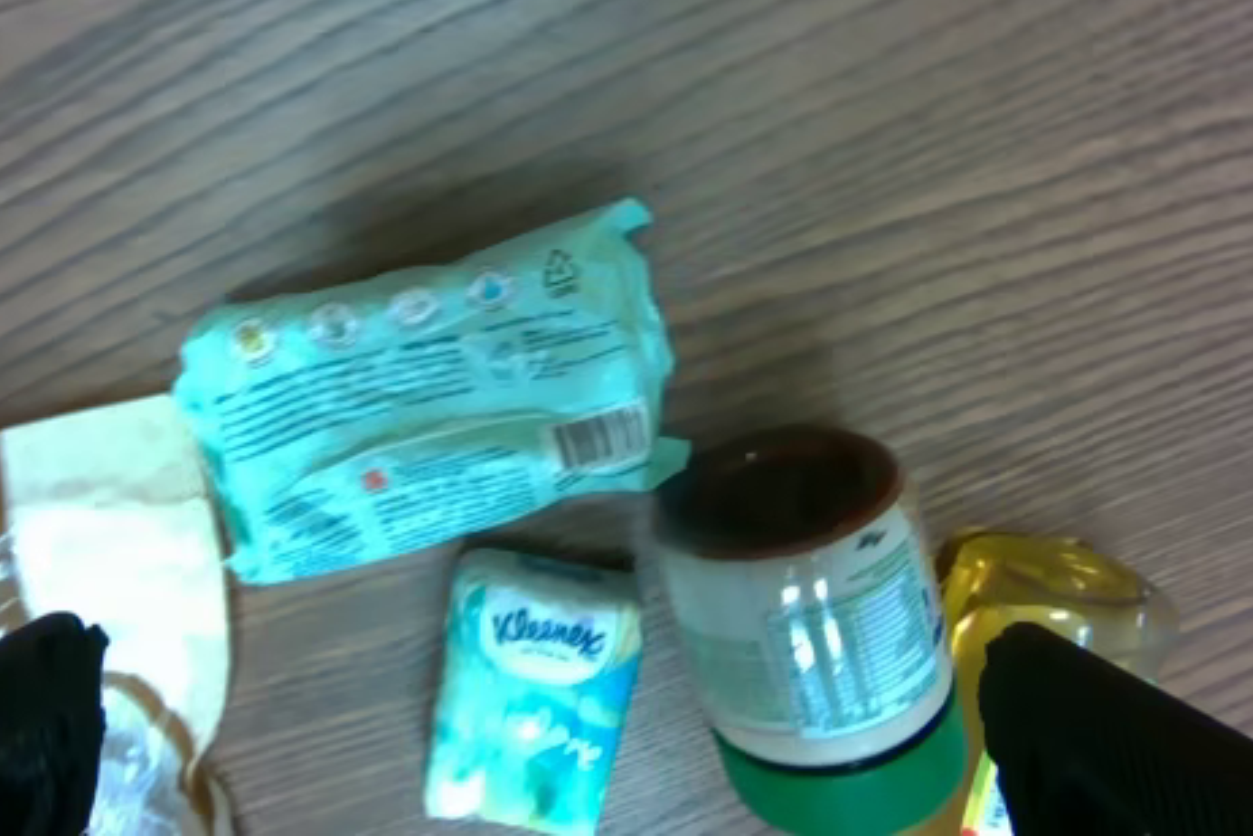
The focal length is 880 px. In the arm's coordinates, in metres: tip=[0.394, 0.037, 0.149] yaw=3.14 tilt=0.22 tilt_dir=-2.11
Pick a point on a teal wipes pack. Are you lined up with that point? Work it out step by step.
Teal wipes pack: pixel (424, 400)
Where the gripper would land: (509, 359)
Gap right in the image ≈ -0.021 m
Gap up in the image ≈ -0.010 m
Image right, in the arm's axes = (cos(yaw), sin(yaw)) = (cos(3.14), sin(3.14)) = (-1.000, 0.002)
Image up, in the arm's axes = (-sin(yaw), cos(yaw)) = (-0.002, -1.000)
Move = gap right * image right + gap up * image up = -0.021 * (-1.000, 0.002) + (-0.010) * (-0.002, -1.000) = (0.021, 0.010) m
New position = tip + move = (0.394, 0.037) + (0.021, 0.010) = (0.415, 0.047) m
Length of the move = sqrt(0.021^2 + 0.010^2) = 0.023 m
Lined up (within 0.02 m)? 0.023 >= 0.02, so no
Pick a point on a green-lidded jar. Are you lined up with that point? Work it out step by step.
Green-lidded jar: pixel (798, 576)
Where the gripper would land: (509, 359)
Gap right in the image ≈ 0.061 m
Gap up in the image ≈ -0.040 m
Image right, in the arm's axes = (cos(yaw), sin(yaw)) = (cos(3.14), sin(3.14)) = (-1.000, 0.002)
Image up, in the arm's axes = (-sin(yaw), cos(yaw)) = (-0.002, -1.000)
Move = gap right * image right + gap up * image up = 0.061 * (-1.000, 0.002) + (-0.040) * (-0.002, -1.000) = (-0.061, 0.040) m
New position = tip + move = (0.394, 0.037) + (-0.061, 0.040) = (0.333, 0.077) m
Length of the move = sqrt((-0.061)^2 + 0.040^2) = 0.073 m
Lined up (within 0.02 m)? 0.073 >= 0.02, so no
